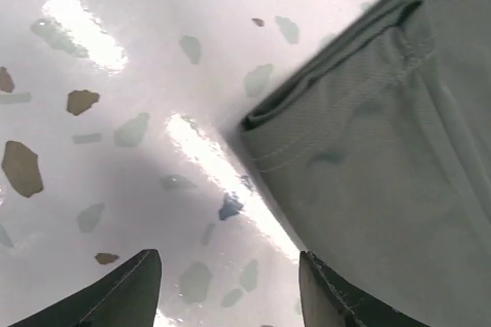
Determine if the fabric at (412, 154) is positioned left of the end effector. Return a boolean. False
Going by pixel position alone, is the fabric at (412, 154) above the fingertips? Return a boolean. True.
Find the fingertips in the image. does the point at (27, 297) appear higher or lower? Lower.
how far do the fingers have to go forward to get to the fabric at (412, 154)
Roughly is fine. 7cm.
